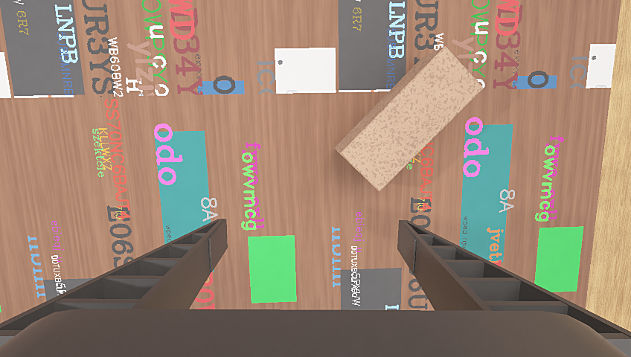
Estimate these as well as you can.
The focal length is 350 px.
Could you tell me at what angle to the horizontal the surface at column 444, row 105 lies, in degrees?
roughly 0 degrees
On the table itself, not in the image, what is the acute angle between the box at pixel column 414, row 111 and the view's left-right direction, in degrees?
roughly 46 degrees
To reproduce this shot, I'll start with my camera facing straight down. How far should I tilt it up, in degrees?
roughly 10 degrees
